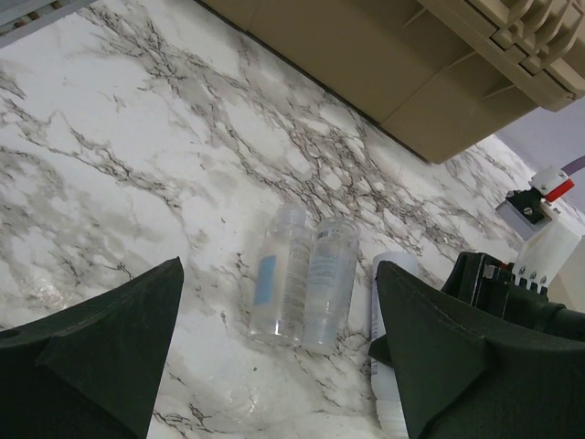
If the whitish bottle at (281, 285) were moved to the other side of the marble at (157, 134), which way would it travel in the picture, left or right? left
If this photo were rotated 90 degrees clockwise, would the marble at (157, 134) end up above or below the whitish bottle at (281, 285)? above
